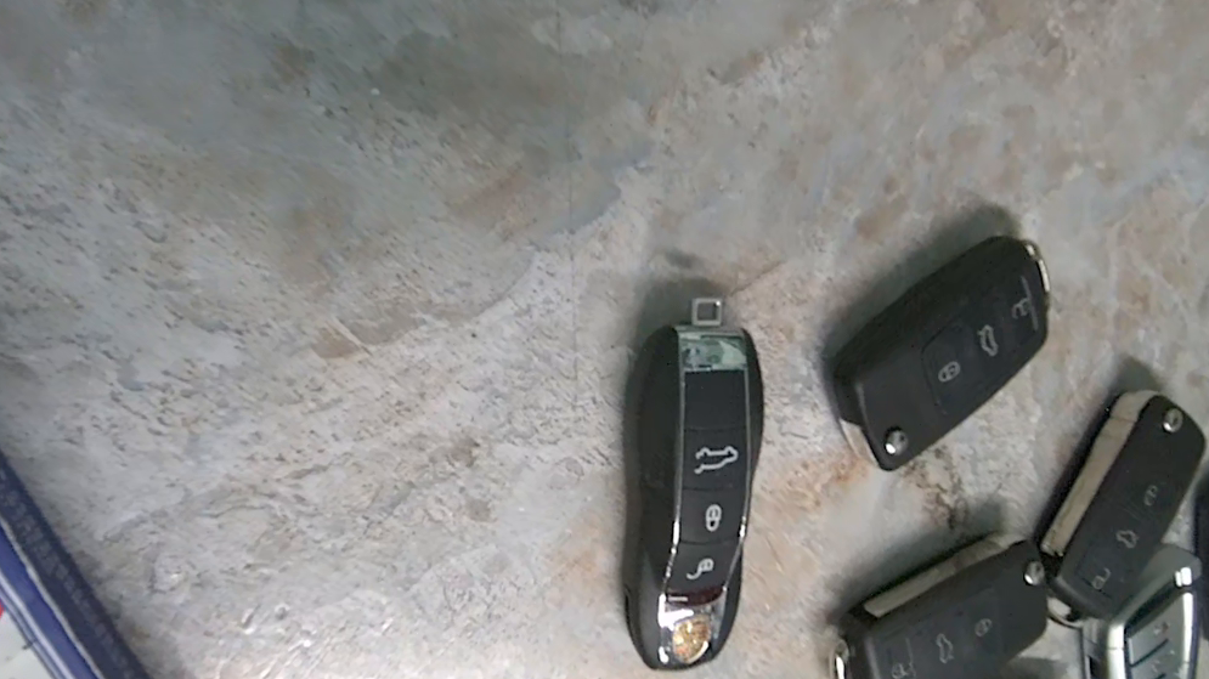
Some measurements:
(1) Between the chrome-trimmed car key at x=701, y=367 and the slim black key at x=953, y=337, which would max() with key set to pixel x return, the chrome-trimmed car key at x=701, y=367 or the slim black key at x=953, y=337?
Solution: The slim black key.
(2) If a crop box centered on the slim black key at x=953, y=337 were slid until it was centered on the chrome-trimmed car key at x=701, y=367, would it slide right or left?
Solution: Left.
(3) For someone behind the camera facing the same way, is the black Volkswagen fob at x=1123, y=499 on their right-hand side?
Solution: Yes.
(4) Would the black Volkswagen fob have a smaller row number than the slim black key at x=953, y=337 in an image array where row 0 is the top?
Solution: No.
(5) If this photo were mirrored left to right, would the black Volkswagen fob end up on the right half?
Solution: No.
